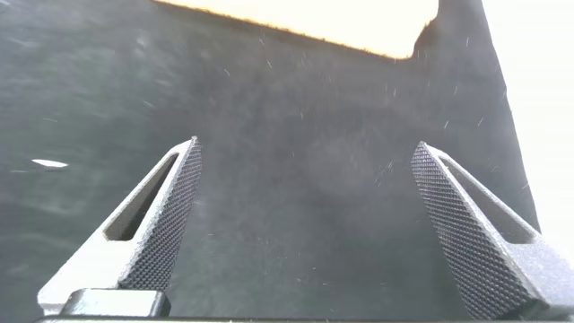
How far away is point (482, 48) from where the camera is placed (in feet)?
1.449

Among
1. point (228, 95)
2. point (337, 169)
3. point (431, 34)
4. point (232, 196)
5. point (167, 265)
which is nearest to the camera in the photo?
point (167, 265)

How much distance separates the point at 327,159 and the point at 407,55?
219 millimetres

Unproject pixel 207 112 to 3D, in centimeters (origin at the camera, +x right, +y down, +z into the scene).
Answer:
(-8.6, -5.7, 32.1)

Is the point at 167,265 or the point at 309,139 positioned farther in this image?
the point at 309,139

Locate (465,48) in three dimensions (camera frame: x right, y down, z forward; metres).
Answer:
(0.274, -0.177, 0.437)

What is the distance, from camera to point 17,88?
305mm

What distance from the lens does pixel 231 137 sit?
30.9cm

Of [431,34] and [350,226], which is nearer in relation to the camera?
[350,226]

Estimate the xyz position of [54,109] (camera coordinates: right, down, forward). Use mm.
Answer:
(-240, -58, 299)

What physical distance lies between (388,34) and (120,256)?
16.15 inches

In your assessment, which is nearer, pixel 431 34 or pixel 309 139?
pixel 309 139

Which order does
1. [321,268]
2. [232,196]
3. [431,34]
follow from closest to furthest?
[321,268] < [232,196] < [431,34]

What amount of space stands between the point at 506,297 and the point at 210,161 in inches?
10.16

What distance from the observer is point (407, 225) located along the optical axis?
0.285 meters

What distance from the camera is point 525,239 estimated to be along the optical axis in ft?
0.273

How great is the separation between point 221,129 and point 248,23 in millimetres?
184

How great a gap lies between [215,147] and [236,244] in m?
0.103

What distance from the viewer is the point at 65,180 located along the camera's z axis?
0.265m

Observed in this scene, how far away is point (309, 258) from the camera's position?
0.258 m

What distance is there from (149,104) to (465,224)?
0.316 m

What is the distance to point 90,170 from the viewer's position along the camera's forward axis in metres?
0.272

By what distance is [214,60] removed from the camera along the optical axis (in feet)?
1.185
